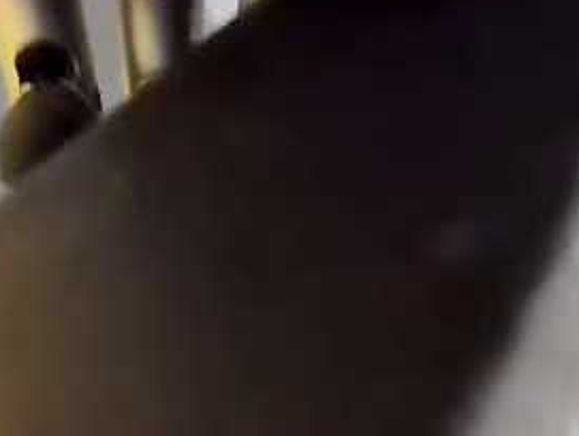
[request] Checking: how far is the spot at pixel (567, 30) from the spot at pixel (304, 270)? (Unit: inches)
[reply] approx 1.1 in
[request] How much is the distance from the spot at pixel (257, 5) to the spot at pixel (278, 82)? (Unit: inches)
[reply] About 0.4 in, straight-line.
[request] Along the viewing direction, how far away is the spot at pixel (278, 82)? (Unit: inches)
[reply] The camera is 2.4 in from the spot at pixel (278, 82).
